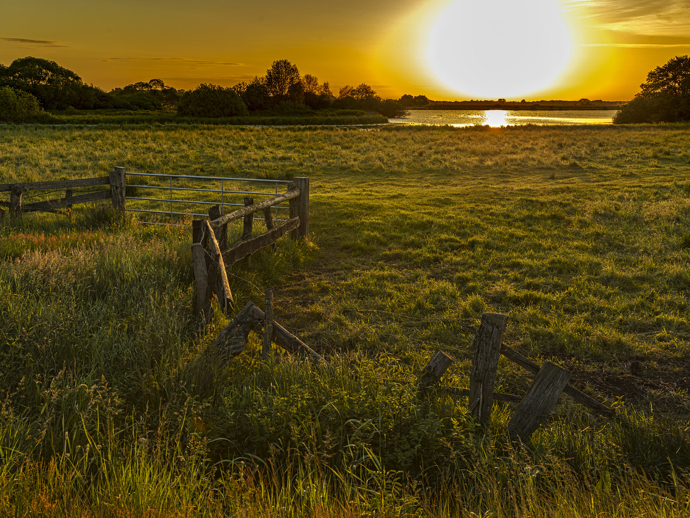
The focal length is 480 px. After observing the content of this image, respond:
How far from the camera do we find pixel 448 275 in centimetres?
886

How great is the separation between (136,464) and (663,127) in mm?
65227

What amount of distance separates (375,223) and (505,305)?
5671 millimetres

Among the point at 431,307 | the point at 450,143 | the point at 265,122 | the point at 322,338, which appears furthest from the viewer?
the point at 265,122

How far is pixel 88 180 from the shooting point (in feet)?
38.1

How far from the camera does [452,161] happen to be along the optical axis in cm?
2746

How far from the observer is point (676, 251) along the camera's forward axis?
10.0 m

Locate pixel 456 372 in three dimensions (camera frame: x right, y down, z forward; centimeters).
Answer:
(122, 124, 523)

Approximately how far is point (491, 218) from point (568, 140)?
103 feet

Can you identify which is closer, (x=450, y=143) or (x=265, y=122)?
(x=450, y=143)

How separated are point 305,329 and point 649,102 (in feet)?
297

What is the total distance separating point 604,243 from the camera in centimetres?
1079

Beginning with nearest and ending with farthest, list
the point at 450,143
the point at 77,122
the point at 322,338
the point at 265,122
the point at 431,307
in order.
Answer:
1. the point at 322,338
2. the point at 431,307
3. the point at 450,143
4. the point at 77,122
5. the point at 265,122

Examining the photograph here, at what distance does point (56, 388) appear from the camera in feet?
10.7

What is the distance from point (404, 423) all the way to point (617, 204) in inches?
555

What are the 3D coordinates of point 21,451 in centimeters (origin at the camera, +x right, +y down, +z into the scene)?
(-198, 118, 285)

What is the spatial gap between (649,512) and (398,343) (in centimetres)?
357

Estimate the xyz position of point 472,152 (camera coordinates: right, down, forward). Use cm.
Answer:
(856, -713, 3216)

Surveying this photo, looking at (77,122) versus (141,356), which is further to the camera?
(77,122)

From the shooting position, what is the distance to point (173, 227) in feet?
34.0

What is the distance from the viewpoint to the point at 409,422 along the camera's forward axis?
3.35 m

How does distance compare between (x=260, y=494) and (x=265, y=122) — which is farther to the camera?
(x=265, y=122)

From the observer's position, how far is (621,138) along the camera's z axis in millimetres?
40031
